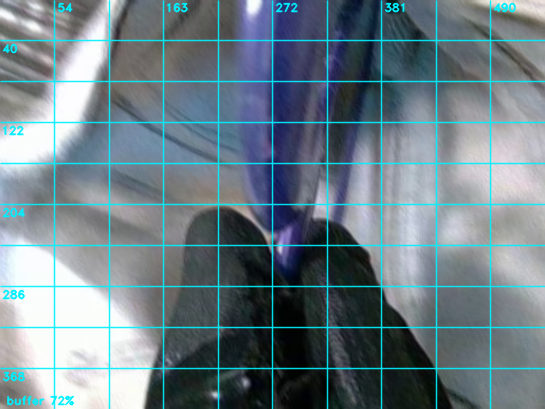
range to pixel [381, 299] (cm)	7.3
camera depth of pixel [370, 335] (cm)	6.6
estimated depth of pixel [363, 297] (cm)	7.1
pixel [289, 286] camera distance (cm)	7.8
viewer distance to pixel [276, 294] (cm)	7.3
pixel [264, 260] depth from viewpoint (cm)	7.6
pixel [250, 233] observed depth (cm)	7.9
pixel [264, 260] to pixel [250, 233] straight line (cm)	0.6
